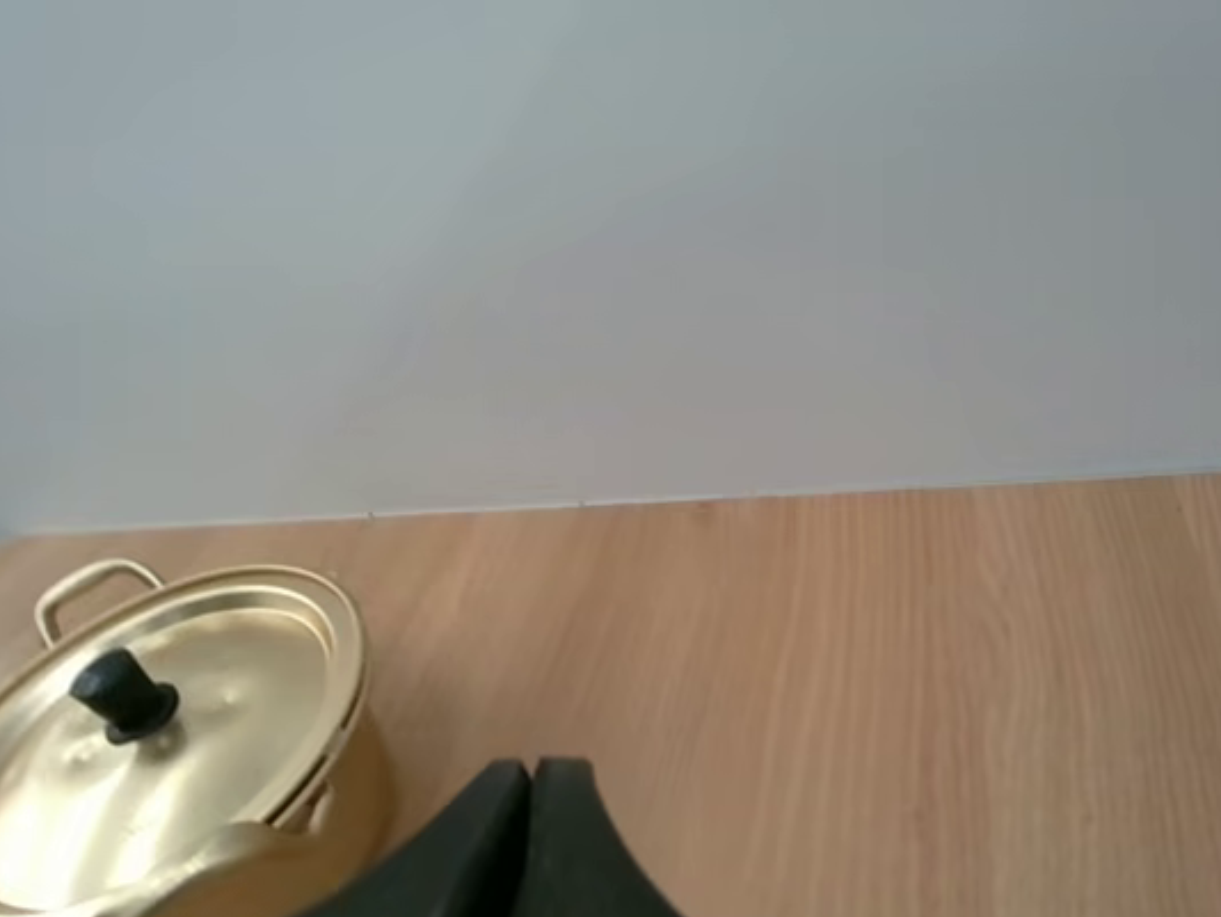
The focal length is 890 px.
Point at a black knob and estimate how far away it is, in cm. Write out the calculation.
Pixel: (115, 687)
Edges: (95, 659), (155, 730)
Apparent span = sqrt((155 - 95)**2 + (730 - 659)**2) = 93 px
Physical span ~ 3.2 cm
Distance = focal length * physical span / apparent span = 890 * 3.2 / 93 = 30.6 cm
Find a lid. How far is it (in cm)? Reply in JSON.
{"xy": [190, 714], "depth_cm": 31.2}
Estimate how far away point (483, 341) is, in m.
0.44
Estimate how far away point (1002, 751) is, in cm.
30.7
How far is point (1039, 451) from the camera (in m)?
0.40
